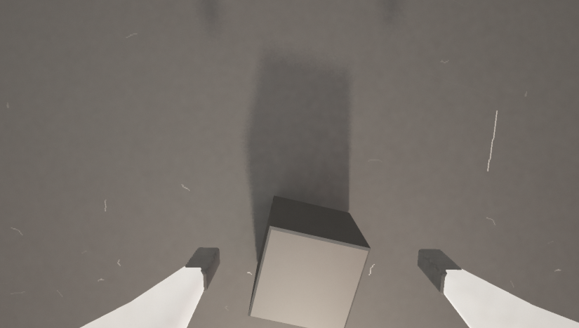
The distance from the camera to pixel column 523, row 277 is 17.8 centimeters.
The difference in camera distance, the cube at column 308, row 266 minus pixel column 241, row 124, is -3.2 centimeters.
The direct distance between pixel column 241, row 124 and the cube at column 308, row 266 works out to 8.1 centimeters.
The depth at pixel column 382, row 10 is 14.7 centimeters.
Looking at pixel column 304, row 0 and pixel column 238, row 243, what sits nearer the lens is pixel column 304, row 0.
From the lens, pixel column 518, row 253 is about 17.5 centimeters away.
